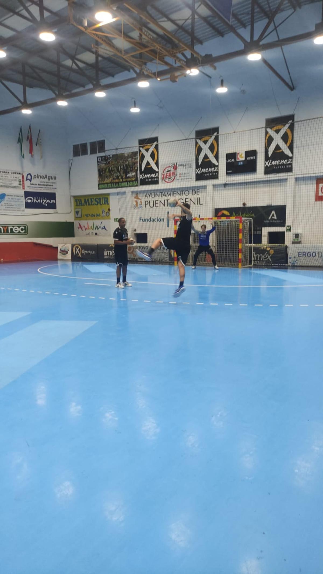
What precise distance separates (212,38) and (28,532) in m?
19.6

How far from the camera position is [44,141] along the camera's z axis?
23.6 meters

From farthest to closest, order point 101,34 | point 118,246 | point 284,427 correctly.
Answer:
point 101,34 > point 118,246 > point 284,427

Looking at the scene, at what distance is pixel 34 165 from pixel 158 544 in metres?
24.4

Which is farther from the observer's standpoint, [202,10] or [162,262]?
[162,262]

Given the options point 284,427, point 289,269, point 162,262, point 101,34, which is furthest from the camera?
point 162,262

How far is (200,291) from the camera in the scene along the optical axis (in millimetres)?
10188

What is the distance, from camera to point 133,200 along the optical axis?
23125 mm

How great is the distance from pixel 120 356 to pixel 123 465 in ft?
7.75

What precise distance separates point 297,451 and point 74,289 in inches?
343

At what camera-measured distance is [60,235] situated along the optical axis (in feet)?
81.6

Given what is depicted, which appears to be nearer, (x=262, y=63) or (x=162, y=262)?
(x=262, y=63)

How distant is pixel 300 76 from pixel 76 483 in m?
19.4

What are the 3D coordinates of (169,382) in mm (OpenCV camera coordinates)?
(84, 1049, 4039)

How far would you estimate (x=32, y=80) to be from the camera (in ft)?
69.8

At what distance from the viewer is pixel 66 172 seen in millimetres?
25141

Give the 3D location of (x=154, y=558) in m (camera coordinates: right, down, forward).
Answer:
(-0.03, 1.38, 1.87)

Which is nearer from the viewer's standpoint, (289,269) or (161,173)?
(289,269)

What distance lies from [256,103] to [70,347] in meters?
17.5

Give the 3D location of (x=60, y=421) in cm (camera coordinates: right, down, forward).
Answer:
(-89, 119, 326)

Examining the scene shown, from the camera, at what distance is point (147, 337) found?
5785 millimetres

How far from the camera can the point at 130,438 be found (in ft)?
9.75

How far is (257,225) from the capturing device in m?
19.2
